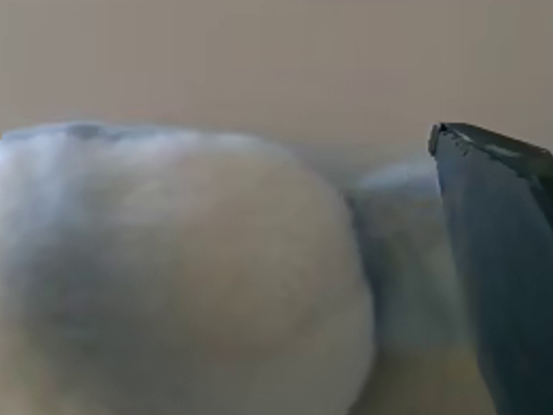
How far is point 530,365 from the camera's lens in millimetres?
101

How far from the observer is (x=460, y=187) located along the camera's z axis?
0.397 feet

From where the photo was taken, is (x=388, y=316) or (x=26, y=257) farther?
(x=388, y=316)

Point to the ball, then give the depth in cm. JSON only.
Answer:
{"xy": [138, 274], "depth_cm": 13.6}

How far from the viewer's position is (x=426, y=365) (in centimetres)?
18.4

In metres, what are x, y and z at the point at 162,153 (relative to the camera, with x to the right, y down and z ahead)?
(-0.020, -0.009, 0.142)

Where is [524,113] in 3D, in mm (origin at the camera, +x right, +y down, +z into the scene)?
(51, -20, 186)

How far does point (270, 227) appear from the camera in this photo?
0.467ft

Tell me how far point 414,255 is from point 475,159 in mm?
69

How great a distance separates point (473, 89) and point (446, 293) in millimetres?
44

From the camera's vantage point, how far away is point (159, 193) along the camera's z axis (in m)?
0.139

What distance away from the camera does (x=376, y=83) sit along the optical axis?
195 mm

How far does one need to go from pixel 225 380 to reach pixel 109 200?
0.117 feet

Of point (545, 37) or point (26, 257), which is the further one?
point (545, 37)

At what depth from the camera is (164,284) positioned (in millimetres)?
137

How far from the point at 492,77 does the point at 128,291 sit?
0.098 metres

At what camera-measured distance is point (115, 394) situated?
0.453 feet
